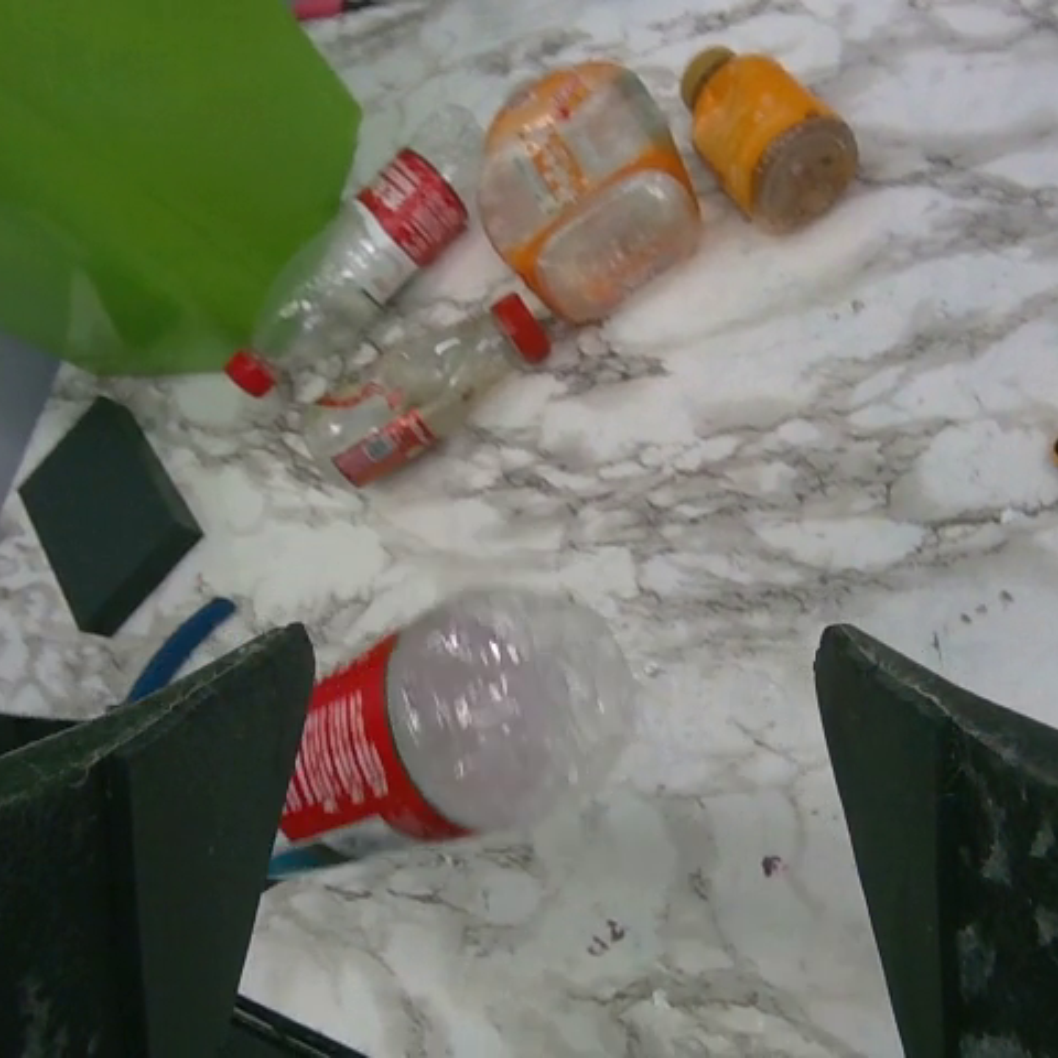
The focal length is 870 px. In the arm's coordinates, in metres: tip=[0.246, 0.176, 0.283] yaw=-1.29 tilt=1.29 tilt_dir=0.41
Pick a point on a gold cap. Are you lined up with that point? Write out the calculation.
Gold cap: at (706, 65)
Going straight down, the gripper lands at: (829, 793)
Gap right in the image ≈ -0.015 m
Gap up in the image ≈ 0.391 m
Image right, in the arm's axes = (cos(yaw), sin(yaw)) = (cos(-1.29), sin(-1.29)) = (0.277, -0.961)
Image up, in the arm's axes = (-sin(yaw), cos(yaw)) = (0.961, 0.277)
Move = gap right × image right + gap up × image up = -0.015 × (0.277, -0.961) + 0.391 × (0.961, 0.277) = (0.372, 0.123) m
Target = tip + move = (0.246, 0.176) + (0.372, 0.123) = (0.618, 0.299) m
Distance to move = √(0.372² + 0.123²) = 0.392 m
Lined up (within 0.02 m)? 0.392 ≥ 0.02, so no
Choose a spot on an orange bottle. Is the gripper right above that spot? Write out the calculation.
Orange bottle: at (785, 155)
Going straight down, the gripper lands at: (829, 793)
Gap right in the image ≈ 0.022 m, after correcting for the viewing angle (in raw pixels, the point is left of the landing spot)
Gap up in the image ≈ 0.300 m
Image right, in the arm's axes = (cos(yaw), sin(yaw)) = (cos(-1.29), sin(-1.29)) = (0.277, -0.961)
Image up, in the arm's axes = (-sin(yaw), cos(yaw)) = (0.961, 0.277)
Move = gap right × image right + gap up × image up = 0.022 × (0.277, -0.961) + 0.300 × (0.961, 0.277) = (0.294, 0.062) m
Target = tip + move = (0.246, 0.176) + (0.294, 0.062) = (0.540, 0.238) m
Distance to move = √(0.294² + 0.062²) = 0.300 m
Lined up (within 0.02 m)? 0.300 ≥ 0.02, so no
